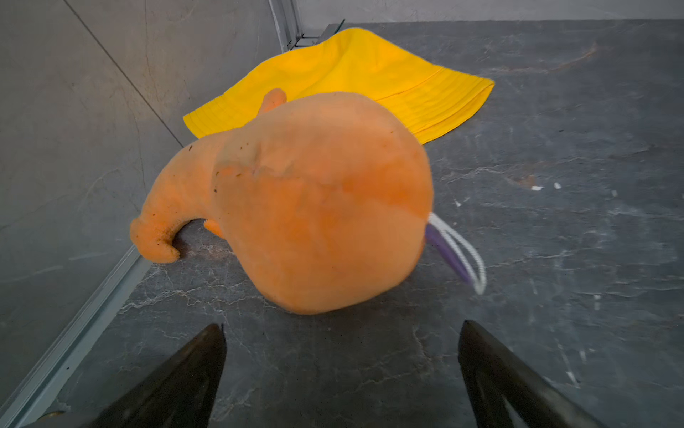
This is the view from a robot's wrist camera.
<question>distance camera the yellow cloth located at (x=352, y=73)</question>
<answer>around 238 millimeters</answer>
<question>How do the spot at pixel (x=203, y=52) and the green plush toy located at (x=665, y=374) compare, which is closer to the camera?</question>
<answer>not in frame</answer>
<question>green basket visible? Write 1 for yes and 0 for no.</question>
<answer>0</answer>
